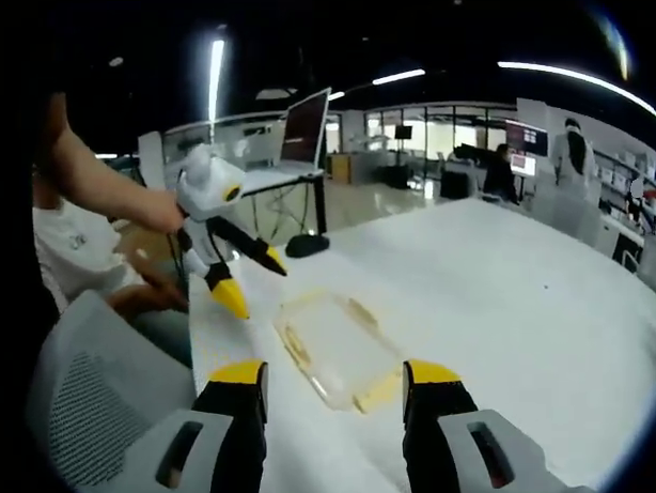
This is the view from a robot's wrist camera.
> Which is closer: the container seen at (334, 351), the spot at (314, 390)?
The spot at (314, 390) is closer to the camera.
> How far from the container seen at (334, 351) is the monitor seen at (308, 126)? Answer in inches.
Just about 24 inches.
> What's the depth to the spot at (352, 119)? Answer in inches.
The spot at (352, 119) sits about 197 inches away.
